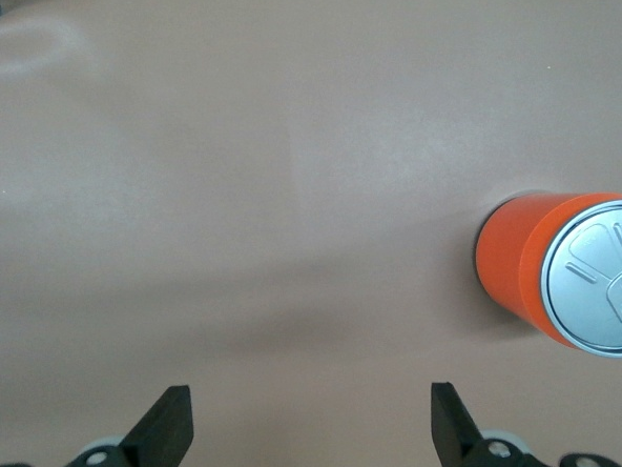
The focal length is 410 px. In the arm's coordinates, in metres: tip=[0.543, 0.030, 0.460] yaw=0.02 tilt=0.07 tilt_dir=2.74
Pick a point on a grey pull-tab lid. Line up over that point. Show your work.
Grey pull-tab lid: pixel (607, 261)
Going straight down, the gripper lands at: (348, 253)
Offset right in the picture ~ 0.278 m
Offset up in the picture ~ 0.013 m
Picture right, in the arm's axes = (cos(yaw), sin(yaw)) = (cos(0.02), sin(0.02)) = (1.000, 0.020)
Picture up, in the arm's axes = (-sin(yaw), cos(yaw)) = (-0.020, 1.000)
Move = offset right * picture right + offset up * picture up = 0.278 * (1.000, 0.020) + 0.013 * (-0.020, 1.000) = (0.278, 0.019) m
Target = tip + move = (0.543, 0.030) + (0.278, 0.019) = (0.821, 0.049) m
Distance to move = sqrt(0.278**2 + 0.019**2) = 0.279 m
Lined up before the move (within 0.02 m)? 0.279 >= 0.02, so no
